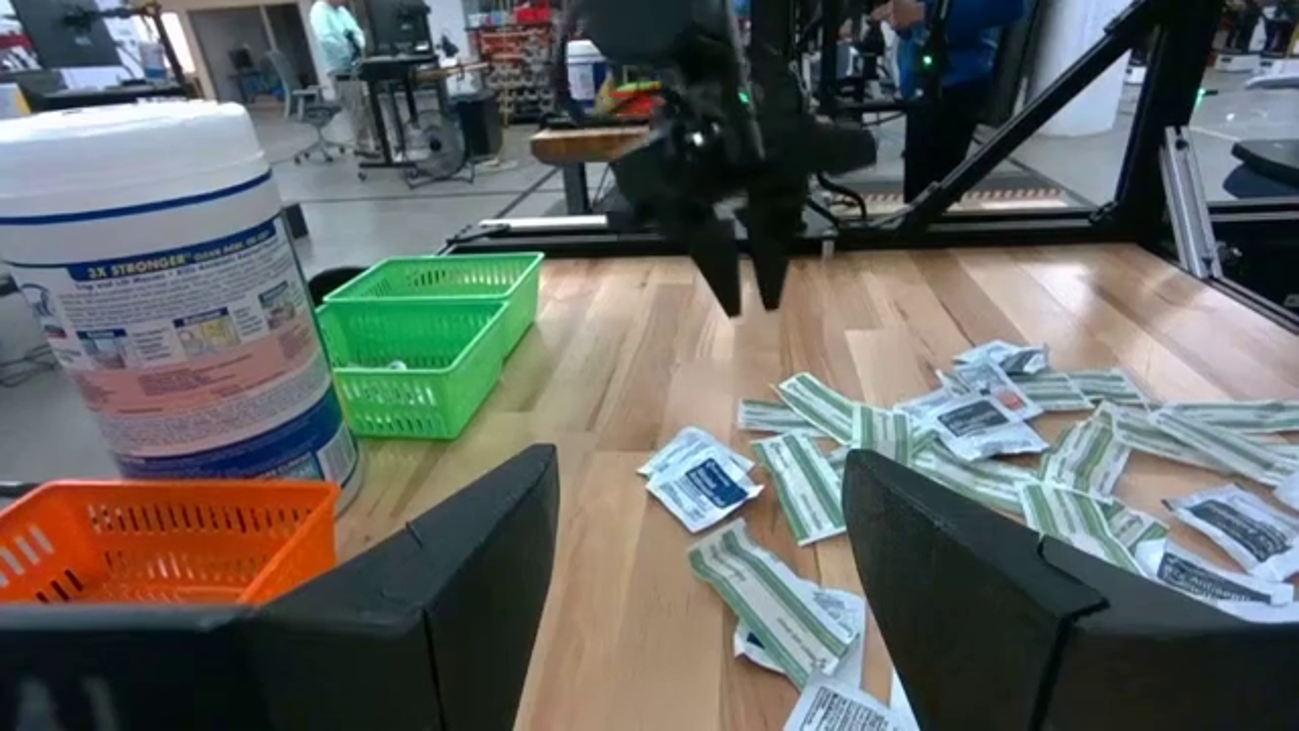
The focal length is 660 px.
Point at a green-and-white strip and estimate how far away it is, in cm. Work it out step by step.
Position in the image: (756, 581)
Edge pixels: (706, 539), (833, 668)
Apparent size = √((833 - 706)² + (668 - 539)²) = 181 px
Actual size ≈ 8.5 cm
Distance = focal length × actual size / apparent size = 660 × 8.5 / 181 = 31.0 cm
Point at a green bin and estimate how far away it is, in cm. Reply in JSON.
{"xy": [417, 352], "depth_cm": 52.7}
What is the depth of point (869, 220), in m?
0.75
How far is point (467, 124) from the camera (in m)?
4.44
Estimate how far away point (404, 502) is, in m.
0.38
